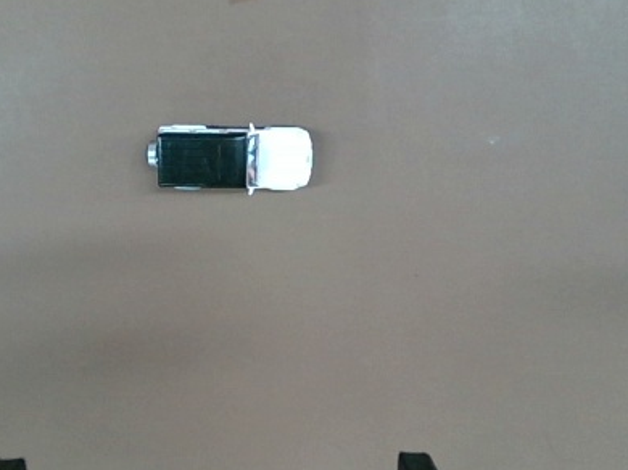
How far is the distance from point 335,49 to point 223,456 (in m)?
0.381

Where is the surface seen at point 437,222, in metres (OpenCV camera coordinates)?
(0.104, -0.010, 0.545)

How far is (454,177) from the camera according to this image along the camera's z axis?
537mm

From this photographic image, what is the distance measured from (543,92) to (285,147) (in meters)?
0.215

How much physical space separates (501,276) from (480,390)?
0.351ft

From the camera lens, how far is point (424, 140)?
531 millimetres

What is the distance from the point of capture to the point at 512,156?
21.08 inches

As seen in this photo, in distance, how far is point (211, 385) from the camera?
56.7 cm

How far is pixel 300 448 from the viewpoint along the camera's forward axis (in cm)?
58.2

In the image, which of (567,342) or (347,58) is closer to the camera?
(347,58)

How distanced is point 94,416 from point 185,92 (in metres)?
0.311

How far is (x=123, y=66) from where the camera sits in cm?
50.9

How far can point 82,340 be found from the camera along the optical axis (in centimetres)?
55.5

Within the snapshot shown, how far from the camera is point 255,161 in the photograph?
0.514 m

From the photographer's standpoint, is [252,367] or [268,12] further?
[252,367]

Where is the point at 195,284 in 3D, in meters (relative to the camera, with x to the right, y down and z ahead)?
(-0.106, 0.044, 0.548)

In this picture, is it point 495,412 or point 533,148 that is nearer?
point 533,148

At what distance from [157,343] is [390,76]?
0.310 metres

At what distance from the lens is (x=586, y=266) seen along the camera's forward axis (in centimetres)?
55.7

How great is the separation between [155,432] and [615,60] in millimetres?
512

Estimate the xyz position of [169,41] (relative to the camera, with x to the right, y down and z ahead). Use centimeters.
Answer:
(-11.9, -16.0, 50.6)
